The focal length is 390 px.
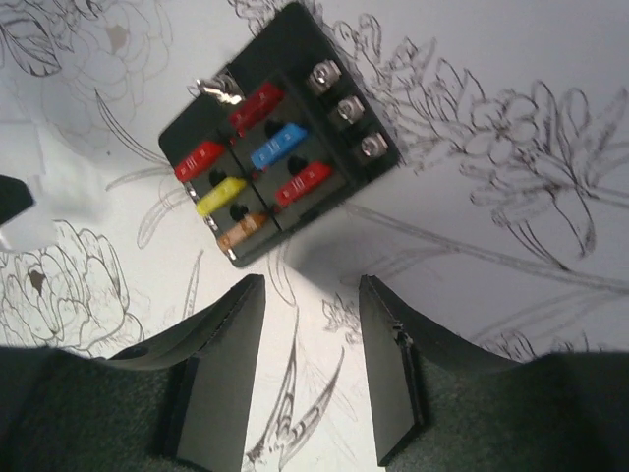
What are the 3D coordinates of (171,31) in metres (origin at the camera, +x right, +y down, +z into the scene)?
(-0.062, -0.088, 0.163)

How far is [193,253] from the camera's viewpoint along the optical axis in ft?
0.603

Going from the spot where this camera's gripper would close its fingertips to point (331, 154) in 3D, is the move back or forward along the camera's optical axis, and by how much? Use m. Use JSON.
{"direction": "back", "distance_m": 0.023}

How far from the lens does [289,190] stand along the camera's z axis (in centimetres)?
12.4

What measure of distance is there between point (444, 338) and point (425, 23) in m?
0.102

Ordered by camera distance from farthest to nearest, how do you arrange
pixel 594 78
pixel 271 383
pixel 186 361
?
pixel 271 383
pixel 594 78
pixel 186 361

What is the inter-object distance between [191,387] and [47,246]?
0.211m

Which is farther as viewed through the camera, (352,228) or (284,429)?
(284,429)

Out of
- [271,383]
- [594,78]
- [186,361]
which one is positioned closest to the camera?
[186,361]

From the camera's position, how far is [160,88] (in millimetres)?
171

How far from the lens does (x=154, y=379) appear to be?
1.99 inches

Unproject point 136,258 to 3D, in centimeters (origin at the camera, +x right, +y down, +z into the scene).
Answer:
(-9.4, 1.0, 19.9)

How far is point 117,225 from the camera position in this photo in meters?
0.199

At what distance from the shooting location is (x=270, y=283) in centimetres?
17.1

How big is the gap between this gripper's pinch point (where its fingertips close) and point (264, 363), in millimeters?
56

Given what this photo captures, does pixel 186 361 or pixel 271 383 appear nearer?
pixel 186 361

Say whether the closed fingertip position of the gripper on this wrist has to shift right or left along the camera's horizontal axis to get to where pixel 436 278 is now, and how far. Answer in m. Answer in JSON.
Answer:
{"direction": "right", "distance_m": 0.050}

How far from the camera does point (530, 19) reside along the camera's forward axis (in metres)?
0.116

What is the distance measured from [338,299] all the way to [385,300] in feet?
0.159

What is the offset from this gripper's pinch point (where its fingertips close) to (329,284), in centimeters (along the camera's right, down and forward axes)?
(1.1, 0.1, 1.1)

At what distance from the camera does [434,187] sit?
0.136m

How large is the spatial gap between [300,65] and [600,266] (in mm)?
122

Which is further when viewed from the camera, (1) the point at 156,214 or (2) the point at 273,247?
(1) the point at 156,214

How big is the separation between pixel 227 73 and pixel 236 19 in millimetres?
22

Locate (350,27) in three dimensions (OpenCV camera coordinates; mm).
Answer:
(12, -75, 136)

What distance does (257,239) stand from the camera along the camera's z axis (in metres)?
0.147

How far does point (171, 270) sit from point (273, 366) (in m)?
0.069
